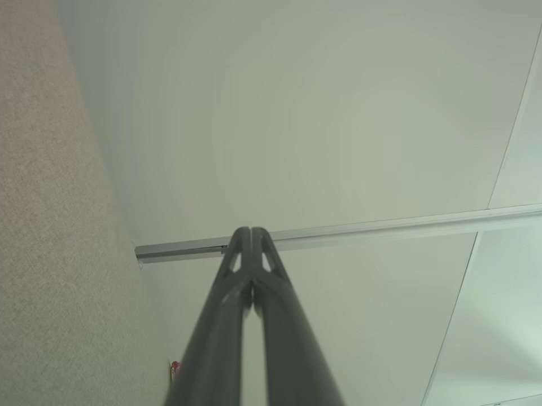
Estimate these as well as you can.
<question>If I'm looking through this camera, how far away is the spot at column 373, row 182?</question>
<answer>73.1 centimeters</answer>
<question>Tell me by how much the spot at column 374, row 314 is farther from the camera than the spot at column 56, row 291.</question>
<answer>70.5 centimeters</answer>
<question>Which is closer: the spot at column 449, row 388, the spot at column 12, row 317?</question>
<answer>the spot at column 12, row 317</answer>
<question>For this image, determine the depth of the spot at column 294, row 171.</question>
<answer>69.3 centimeters</answer>
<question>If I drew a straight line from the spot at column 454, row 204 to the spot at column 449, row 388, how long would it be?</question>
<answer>91.2 centimeters</answer>
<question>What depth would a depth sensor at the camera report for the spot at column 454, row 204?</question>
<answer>79.0 centimeters</answer>
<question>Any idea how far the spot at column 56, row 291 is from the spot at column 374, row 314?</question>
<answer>92.8 centimeters</answer>
